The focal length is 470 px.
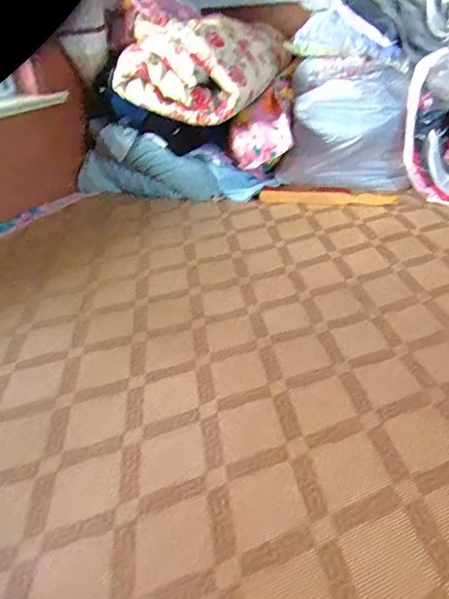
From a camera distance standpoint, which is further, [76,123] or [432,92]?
[76,123]

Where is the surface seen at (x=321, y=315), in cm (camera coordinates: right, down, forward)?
(19.7, 3.2, 95.0)

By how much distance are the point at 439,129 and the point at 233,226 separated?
0.646m

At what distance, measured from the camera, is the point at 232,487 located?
619 mm

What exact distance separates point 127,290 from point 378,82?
957mm

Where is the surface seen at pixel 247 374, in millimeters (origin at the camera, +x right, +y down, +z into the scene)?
(39, 129, 801)

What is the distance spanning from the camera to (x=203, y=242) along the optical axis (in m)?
1.219

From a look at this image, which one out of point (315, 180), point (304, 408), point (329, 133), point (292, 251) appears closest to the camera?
point (304, 408)

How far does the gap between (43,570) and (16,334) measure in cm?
49.7

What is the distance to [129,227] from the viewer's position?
1333 millimetres

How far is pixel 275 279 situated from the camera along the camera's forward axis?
1.074 metres

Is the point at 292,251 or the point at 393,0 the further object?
the point at 393,0

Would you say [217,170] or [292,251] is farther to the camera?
[217,170]

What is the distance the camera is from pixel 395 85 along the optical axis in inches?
53.19

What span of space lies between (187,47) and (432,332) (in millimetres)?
1065

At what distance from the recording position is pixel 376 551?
1.752 feet

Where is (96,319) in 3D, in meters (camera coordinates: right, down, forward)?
(-0.260, 0.041, 0.950)

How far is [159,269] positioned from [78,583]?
701 mm

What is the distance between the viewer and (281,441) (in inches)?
26.40

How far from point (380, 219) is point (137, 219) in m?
0.686

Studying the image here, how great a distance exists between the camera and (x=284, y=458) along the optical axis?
650 mm

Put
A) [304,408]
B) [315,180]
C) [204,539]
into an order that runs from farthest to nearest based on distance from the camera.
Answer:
[315,180]
[304,408]
[204,539]

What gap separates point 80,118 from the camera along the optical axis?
1.530 m
